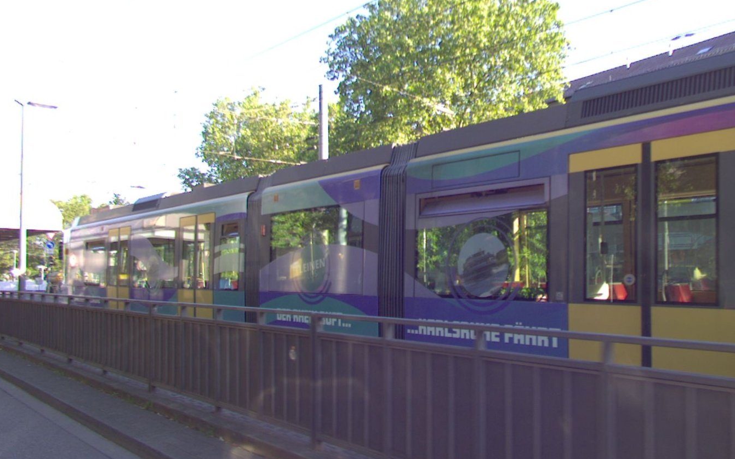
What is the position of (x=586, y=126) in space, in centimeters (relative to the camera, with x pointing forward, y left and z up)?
(518, -212, 97)

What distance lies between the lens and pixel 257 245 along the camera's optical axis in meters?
9.58

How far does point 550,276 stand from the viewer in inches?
209

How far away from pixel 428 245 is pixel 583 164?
2092 millimetres

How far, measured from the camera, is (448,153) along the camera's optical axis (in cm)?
646

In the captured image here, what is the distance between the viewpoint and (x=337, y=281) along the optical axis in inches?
308

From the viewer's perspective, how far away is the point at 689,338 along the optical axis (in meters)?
4.33

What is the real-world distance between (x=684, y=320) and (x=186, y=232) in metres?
9.42

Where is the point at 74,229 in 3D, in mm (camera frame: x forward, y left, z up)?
(17056, 8546, -40)

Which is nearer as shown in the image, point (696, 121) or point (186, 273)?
point (696, 121)

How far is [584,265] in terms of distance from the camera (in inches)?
202

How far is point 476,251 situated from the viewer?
6.08 metres

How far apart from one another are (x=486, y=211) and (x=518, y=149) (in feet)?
2.39

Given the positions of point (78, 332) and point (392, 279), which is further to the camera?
point (78, 332)

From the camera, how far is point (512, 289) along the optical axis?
555 cm

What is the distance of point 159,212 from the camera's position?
12.7m

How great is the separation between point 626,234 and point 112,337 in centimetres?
575

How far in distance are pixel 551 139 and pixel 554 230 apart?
2.95 feet

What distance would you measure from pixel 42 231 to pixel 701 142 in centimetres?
1575

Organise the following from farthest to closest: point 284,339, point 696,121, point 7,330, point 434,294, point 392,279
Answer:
1. point 7,330
2. point 284,339
3. point 392,279
4. point 434,294
5. point 696,121

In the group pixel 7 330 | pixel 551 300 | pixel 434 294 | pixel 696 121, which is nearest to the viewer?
pixel 696 121

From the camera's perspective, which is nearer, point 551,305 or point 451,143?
point 551,305

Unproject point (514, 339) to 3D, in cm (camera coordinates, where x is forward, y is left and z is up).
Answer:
(554, -154, -112)
